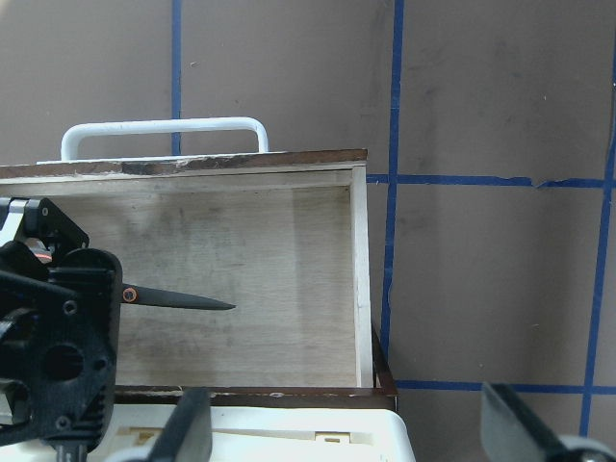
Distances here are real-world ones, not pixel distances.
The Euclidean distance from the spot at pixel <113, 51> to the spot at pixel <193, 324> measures 12 inches.
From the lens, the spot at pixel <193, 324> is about 15 inches away.
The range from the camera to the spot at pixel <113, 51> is 19 inches.
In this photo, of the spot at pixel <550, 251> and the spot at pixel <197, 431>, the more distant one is the spot at pixel <550, 251>.
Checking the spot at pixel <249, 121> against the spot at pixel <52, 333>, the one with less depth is the spot at pixel <52, 333>.
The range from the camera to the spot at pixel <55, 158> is 20 inches.
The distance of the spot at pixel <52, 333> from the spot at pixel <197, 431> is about 4 inches.
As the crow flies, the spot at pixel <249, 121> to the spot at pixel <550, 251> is 14 inches.
